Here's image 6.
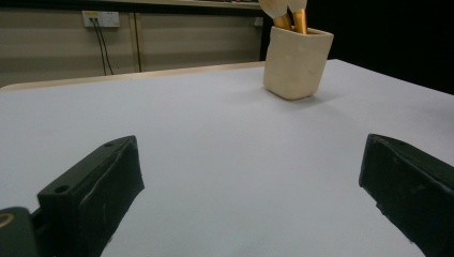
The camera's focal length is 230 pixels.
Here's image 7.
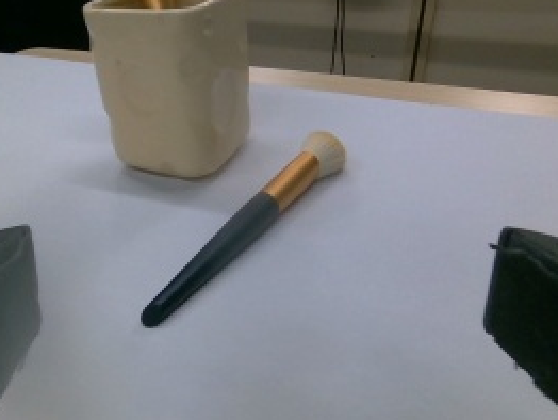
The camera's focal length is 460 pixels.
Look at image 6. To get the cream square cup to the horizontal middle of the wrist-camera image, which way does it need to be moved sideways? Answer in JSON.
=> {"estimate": "left"}
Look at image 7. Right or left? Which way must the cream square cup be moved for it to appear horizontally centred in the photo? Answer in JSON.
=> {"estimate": "right"}
